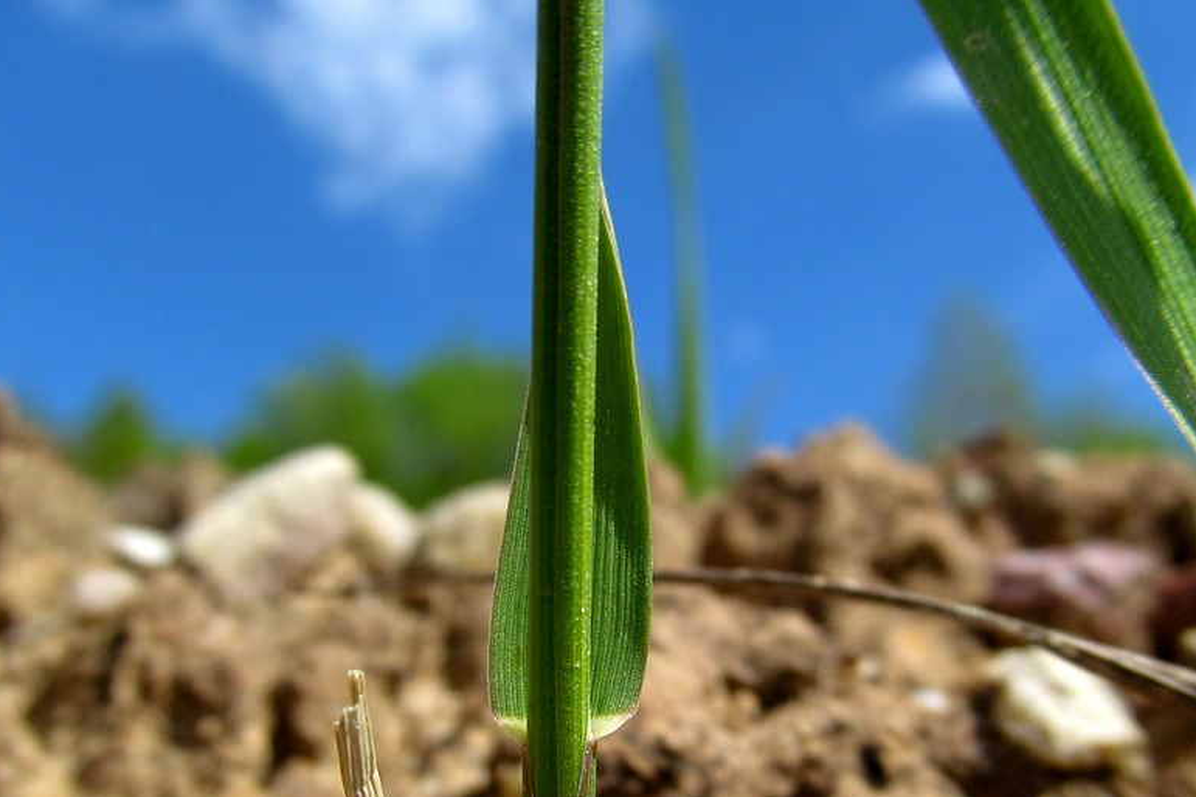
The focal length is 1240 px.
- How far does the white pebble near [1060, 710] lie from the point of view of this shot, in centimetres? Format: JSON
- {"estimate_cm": 12.1}
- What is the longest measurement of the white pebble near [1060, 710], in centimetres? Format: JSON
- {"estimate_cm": 1.6}
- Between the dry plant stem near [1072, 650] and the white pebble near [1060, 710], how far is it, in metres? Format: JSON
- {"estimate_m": 0.040}
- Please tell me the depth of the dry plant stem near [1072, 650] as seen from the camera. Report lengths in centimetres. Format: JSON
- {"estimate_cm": 8.4}
